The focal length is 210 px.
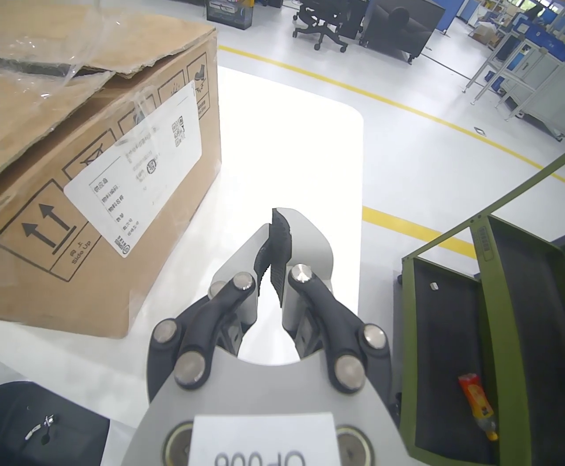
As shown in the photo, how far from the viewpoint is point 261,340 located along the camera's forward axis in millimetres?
212

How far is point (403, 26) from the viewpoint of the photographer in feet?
7.619

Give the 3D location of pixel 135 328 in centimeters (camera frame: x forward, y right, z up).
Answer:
(20.1, -12.9, -9.5)

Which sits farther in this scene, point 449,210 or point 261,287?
point 449,210

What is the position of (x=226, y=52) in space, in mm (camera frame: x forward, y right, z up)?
(1887, -408, 1646)

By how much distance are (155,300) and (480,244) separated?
81.5 cm

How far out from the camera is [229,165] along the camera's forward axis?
323 millimetres

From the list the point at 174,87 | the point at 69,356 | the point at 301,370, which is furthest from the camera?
the point at 69,356

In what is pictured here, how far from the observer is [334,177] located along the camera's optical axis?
345 mm

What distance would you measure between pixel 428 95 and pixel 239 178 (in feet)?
9.717

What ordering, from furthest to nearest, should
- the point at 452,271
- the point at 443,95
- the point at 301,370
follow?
the point at 443,95 > the point at 452,271 > the point at 301,370

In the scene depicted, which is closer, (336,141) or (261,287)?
(261,287)

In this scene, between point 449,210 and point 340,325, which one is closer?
point 340,325

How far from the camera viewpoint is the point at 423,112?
75.89 inches

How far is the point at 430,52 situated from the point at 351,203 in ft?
15.279

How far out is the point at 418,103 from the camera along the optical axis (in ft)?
6.594

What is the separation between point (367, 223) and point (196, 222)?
1076 mm

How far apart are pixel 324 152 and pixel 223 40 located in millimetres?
2490

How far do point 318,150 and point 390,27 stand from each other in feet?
11.231

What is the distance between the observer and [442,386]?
66.4 centimetres

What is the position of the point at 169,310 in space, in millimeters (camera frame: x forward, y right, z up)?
(214, -102, -82)

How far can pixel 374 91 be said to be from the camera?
6.459 feet

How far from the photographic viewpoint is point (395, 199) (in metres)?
1.273
